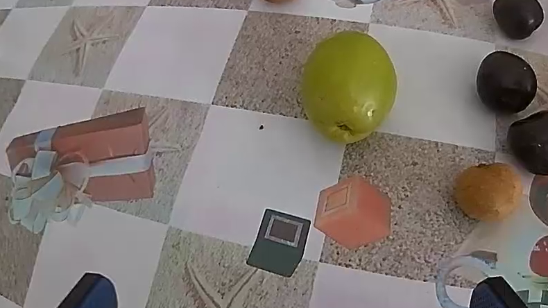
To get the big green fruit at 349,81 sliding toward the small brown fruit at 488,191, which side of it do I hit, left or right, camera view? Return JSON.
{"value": "left"}
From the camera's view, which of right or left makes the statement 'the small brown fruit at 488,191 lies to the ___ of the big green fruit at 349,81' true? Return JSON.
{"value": "right"}
